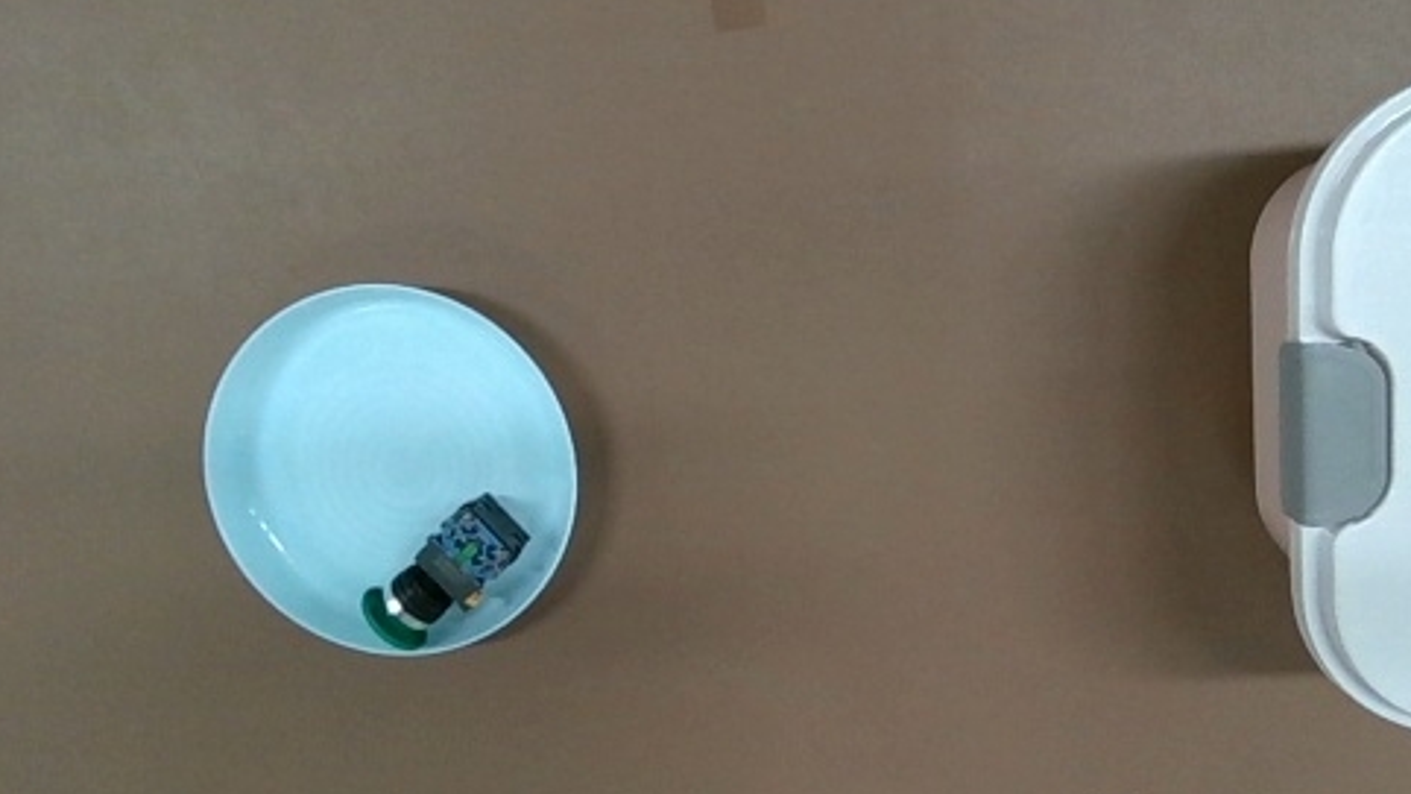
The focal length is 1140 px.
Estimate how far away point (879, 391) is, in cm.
55.4
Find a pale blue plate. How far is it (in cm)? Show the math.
Location: (379, 405)
Endpoints: (254, 334), (525, 605)
Size in the image = √((525 − 254)² + (605 − 334)²) = 383 px
True size ≈ 18.7 cm
Distance from the camera = focal length × true size / size in the image = 1140 × 18.7 / 383 = 55.7 cm
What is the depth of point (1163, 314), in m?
0.542
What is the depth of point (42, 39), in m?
0.545
